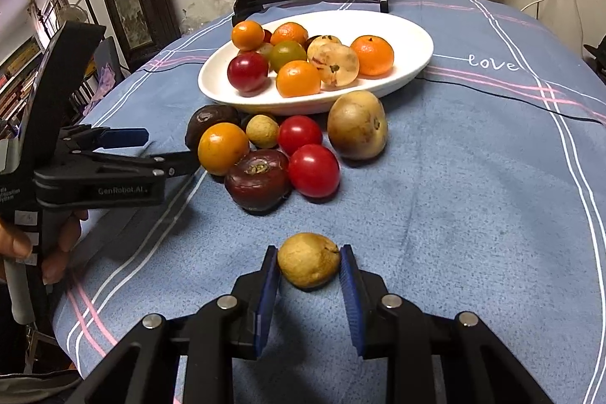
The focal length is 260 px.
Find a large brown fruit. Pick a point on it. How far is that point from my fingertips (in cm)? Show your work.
Where the fingertips would meet: pixel (312, 258), depth ≈ 12.9 cm
Large brown fruit: pixel (358, 124), depth ≈ 14.2 cm
Forward = object depth - fingertip depth = 14.2 - 12.9 = 1.3 cm
Right of the fingertips ≈ 2.6 cm
Down from the fingertips ≈ -7.2 cm
Straight-line distance = sqrt(forward^2 + right^2 + down^2) = sqrt(1.3^2 + 2.6^2 + (-7.2)^2) = 7.8 cm
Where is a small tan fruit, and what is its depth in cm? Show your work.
Location: (308, 259)
Edges: (309, 232), (309, 290)
Span in pixels = 290 - 232 = 58 px
True span ≈ 2.6 cm
Depth = focal length * true span / span in pixels = 260 * 2.6 / 58 = 11.7 cm
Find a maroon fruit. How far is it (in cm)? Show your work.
Location: (256, 180)
Edges: (235, 202), (288, 158)
Span in pixels = sqrt((288 - 235)^2 + (202 - 158)^2) = 69 px
True span ≈ 4.2 cm
Depth = focal length * true span / span in pixels = 260 * 4.2 / 69 = 15.8 cm
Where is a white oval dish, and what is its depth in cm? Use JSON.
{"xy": [414, 40], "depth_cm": 23.4}
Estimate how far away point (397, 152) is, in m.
0.17
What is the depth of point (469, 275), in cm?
10.8
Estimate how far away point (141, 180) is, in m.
0.12
